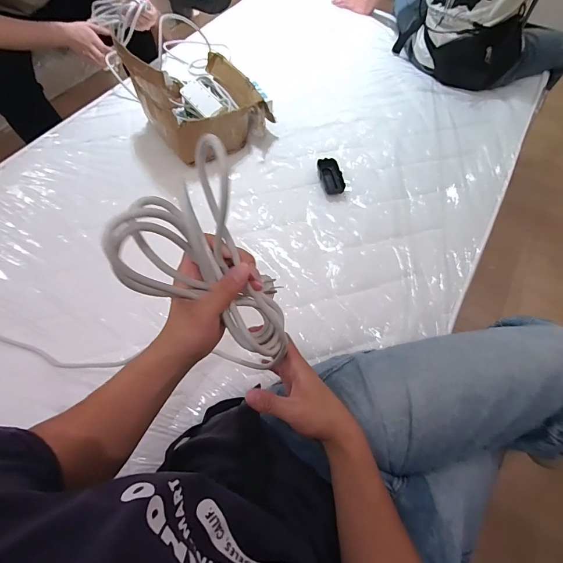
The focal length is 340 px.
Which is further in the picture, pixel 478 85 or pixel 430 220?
pixel 478 85

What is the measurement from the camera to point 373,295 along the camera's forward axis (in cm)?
69.0

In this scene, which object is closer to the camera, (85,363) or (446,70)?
(85,363)

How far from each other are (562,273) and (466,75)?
100.3 cm

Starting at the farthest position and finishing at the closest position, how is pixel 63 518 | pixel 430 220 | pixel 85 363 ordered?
1. pixel 430 220
2. pixel 85 363
3. pixel 63 518

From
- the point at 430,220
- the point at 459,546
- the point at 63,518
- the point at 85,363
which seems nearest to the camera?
the point at 63,518

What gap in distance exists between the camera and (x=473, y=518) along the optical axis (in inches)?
17.28

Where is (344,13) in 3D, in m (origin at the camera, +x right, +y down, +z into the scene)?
(0.250, -1.061, 1.334)

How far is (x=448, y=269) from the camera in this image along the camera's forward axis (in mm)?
729

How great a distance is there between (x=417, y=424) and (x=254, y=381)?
306 millimetres

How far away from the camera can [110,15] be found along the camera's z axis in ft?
3.411

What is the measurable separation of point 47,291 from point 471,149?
1.102 meters

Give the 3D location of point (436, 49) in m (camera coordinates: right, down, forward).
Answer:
(0.501, -0.749, 1.090)

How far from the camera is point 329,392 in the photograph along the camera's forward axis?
1.281ft

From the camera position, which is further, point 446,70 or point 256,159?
point 446,70

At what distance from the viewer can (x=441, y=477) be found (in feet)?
1.457

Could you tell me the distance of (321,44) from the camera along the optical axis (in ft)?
4.019

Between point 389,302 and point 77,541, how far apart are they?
60.2 centimetres

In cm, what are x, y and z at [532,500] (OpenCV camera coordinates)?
(74.3, 64.8, 99.8)

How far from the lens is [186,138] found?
2.664ft

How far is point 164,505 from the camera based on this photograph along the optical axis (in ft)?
0.907

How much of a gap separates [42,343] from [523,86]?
154.1cm

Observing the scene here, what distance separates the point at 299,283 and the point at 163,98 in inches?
19.40
